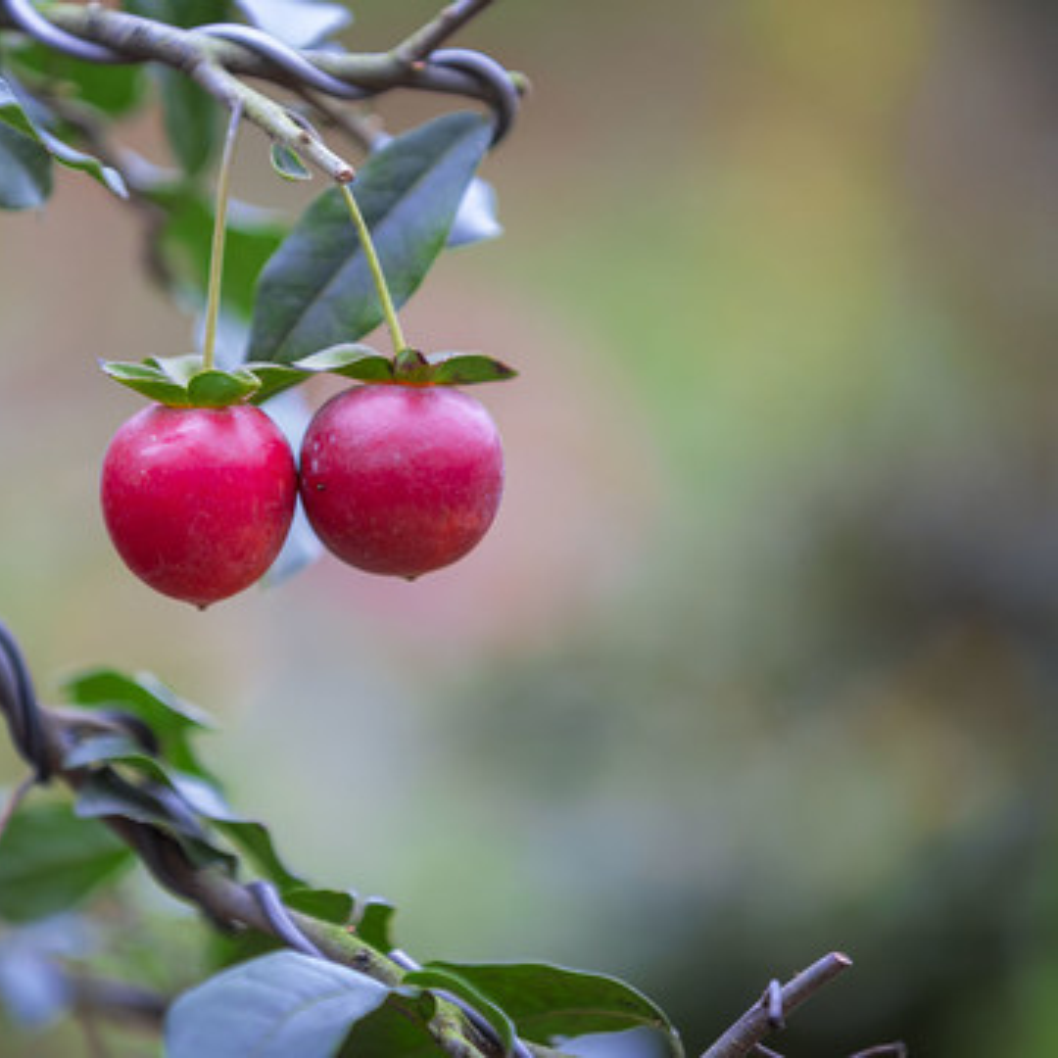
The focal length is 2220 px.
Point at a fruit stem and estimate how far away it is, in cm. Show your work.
Pixel: (218, 239)
Opposite edges: (204, 368), (233, 107)
Apparent span = √((233 - 204)² + (368 - 107)²) = 263 px
Physical span ≈ 3.1 cm
Depth = focal length · physical span / apparent span = 2220 · 3.1 / 263 = 26.2 cm
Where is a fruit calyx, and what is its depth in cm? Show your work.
Pixel: (407, 365)
Opposite edges: (295, 362), (515, 371)
Apparent span = √((515 - 295)² + (371 - 362)²) = 220 px
Physical span ≈ 2.6 cm
Depth = focal length · physical span / apparent span = 2220 · 2.6 / 220 = 26.2 cm
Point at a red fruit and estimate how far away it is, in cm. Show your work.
Pixel: (401, 477)
Opposite edges: (304, 489), (501, 462)
Apparent span = √((501 - 304)² + (489 - 462)²) = 199 px
Physical span ≈ 2.3 cm
Depth = focal length · physical span / apparent span = 2220 · 2.3 / 199 = 25.7 cm
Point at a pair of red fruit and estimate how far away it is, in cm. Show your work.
Pixel: (342, 480)
Opposite edges: (104, 509), (501, 465)
Apparent span = √((501 - 104)² + (509 - 465)²) = 399 px
Physical span ≈ 4.7 cm
Depth = focal length · physical span / apparent span = 2220 · 4.7 / 399 = 26.2 cm
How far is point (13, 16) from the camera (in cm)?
29.6
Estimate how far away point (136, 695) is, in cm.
34.2
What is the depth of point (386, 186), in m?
0.285
